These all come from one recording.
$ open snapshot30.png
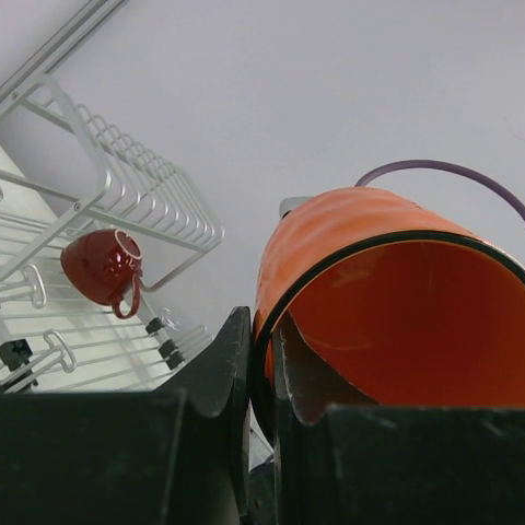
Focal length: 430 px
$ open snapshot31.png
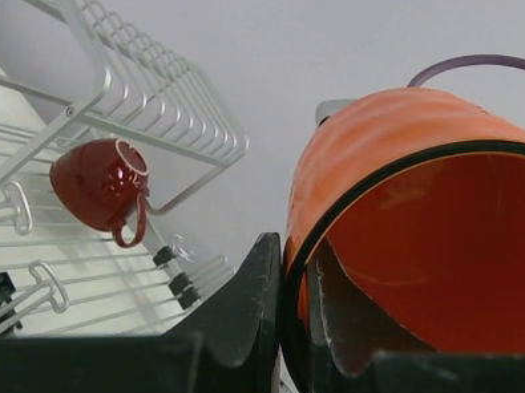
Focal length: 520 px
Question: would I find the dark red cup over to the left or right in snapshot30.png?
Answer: left

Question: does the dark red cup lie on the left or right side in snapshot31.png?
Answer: left

